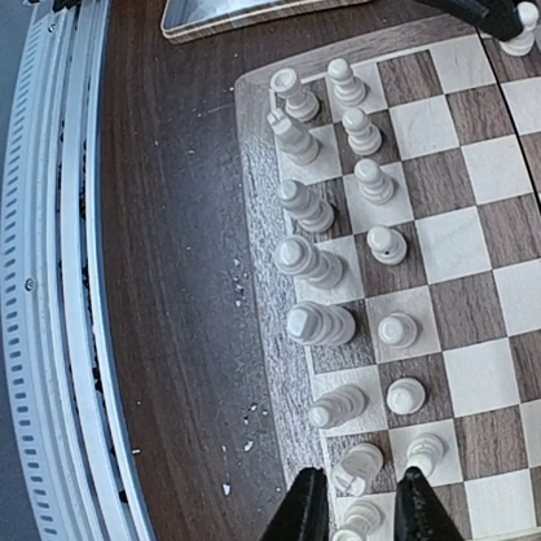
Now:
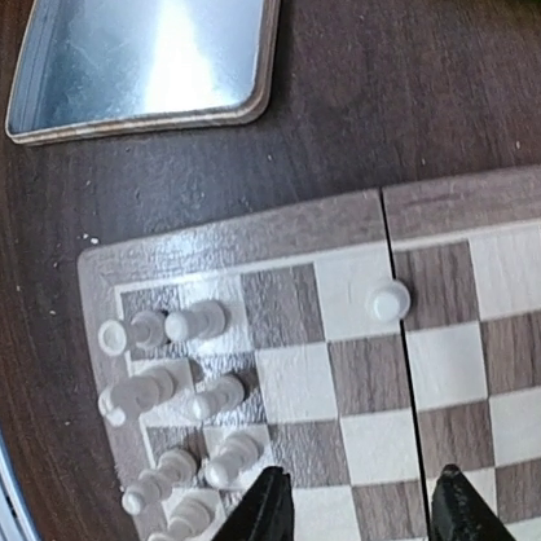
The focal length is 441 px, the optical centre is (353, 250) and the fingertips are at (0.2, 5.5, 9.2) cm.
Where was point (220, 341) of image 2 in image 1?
[362, 106]
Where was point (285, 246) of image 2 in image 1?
[408, 42]
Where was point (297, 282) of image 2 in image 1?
[419, 61]
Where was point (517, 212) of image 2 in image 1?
out of view
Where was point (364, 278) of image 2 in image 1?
[465, 53]
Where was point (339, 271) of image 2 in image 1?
[448, 51]
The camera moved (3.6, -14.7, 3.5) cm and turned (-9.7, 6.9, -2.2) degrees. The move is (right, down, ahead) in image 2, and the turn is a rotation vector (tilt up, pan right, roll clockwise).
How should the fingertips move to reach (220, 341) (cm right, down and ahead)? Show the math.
Match in image 1: (362, 106)
Lens distortion: small
Without the rotation = (362, 106) rotated by (9.7, -6.9, 2.2) degrees = (315, 16)
Shift in y = 16 − 341 = -325 px
Pixels from centre = 16 − 250 = -234 px
Depth = (focal length × move down − pixels from centre × move ahead) / shift = (441 × (-14.7) − (-234) × 3.5) / (-325) = (-6482.7 − (-819)) / (-325) = -5663.7 / (-325) = 17.4 cm
Right of the camera ≈ -5.5 cm
Down from the camera ≈ 3.8 cm
Offset = (right, down, depth) − fingertips = (-5.5, 3.8, 17.4) − (0.2, 5.5, 9.2) = (-5.7, -1.7, 8.2) cm
Between the fingers? no
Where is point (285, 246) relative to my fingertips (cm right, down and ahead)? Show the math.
Match in image 1: (408, 42)
Lens distortion: too large to triangulate
Estimated depth ≈ 16.7 cm
Right of the camera = (x − centre x) × depth / focal length = (285 − 353) × 16.7 / 441 = -2.6 cm
Down from the camera = (y − centre y) × depth / focal length = (246 − 250) × 16.7 / 441 = -0.2 cm
Offset = (right, down, depth) − fingertips = (-2.6, -0.2, 16.7) − (0.2, 5.5, 9.2) = (-2.8, -5.7, 7.5) cm
Between the fingers? no
